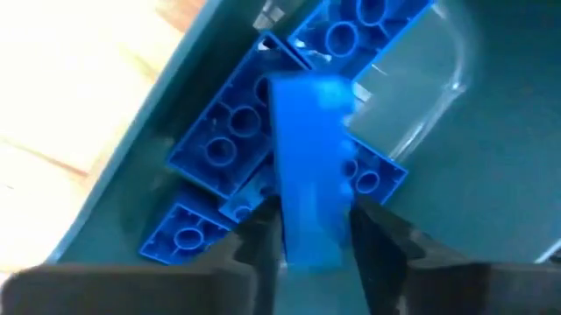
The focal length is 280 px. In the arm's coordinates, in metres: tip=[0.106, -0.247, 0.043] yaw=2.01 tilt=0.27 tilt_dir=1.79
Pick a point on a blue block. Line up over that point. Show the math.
Blue block: at (221, 151)
Where the gripper would land: (313, 206)
Error right in the picture ~ -0.032 m
Error up in the picture ~ 0.017 m
Picture right, in the arm's axes = (cos(yaw), sin(yaw)) = (cos(2.01), sin(2.01)) = (-0.425, 0.905)
Picture up, in the arm's axes = (-sin(yaw), cos(yaw)) = (-0.905, -0.425)
Move = error right * picture right + error up * picture up = -0.032 * (-0.425, 0.905) + 0.017 * (-0.905, -0.425) = (-0.002, -0.036) m
Target = tip + move = (0.106, -0.247) + (-0.002, -0.036) = (0.104, -0.283) m
Distance to move = sqrt((-0.002)**2 + (-0.036)**2) = 0.036 m
Lined up before the move (within 0.02 m)? 0.036 >= 0.02, so no
